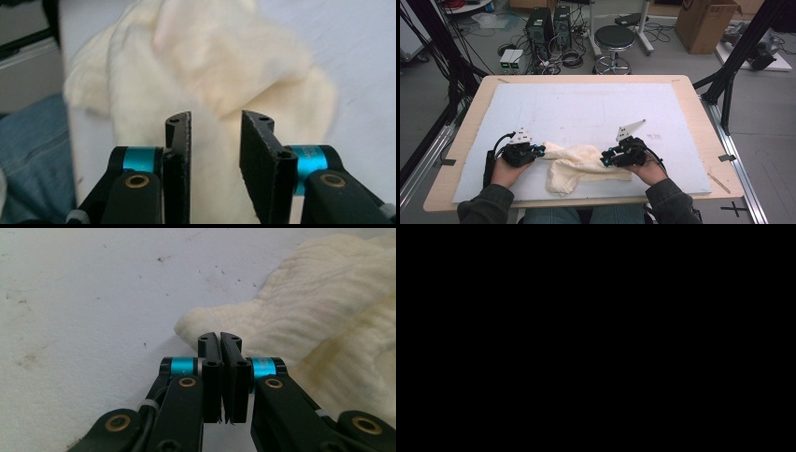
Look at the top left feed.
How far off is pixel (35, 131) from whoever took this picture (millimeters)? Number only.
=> 315
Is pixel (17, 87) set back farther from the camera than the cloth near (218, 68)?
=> Yep.
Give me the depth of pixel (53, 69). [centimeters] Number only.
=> 122.2
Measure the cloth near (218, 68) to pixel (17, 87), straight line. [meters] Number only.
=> 1.301
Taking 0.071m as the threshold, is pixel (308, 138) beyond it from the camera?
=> Yep.
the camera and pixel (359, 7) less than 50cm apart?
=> Yep.
